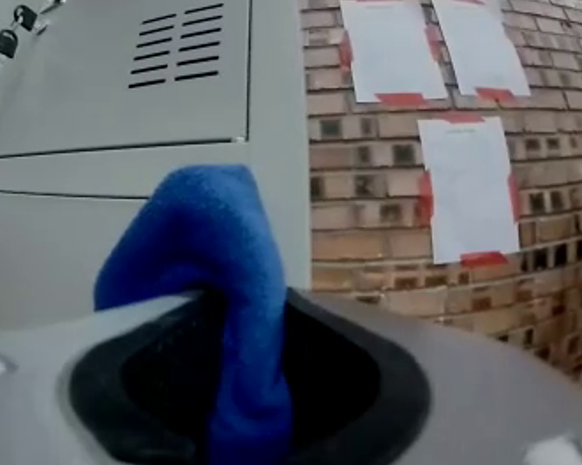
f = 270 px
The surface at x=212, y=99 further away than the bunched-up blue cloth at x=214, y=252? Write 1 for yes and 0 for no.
1
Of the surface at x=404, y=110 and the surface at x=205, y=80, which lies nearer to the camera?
That would be the surface at x=205, y=80.
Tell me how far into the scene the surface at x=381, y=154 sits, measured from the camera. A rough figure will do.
The camera is 0.54m from the surface at x=381, y=154.
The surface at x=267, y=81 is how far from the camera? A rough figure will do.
The depth is 0.13m.
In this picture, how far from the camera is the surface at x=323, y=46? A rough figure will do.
Looks like 0.53m.
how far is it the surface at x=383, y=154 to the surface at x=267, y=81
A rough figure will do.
Just about 0.46m.
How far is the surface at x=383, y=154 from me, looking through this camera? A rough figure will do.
Around 0.53m.
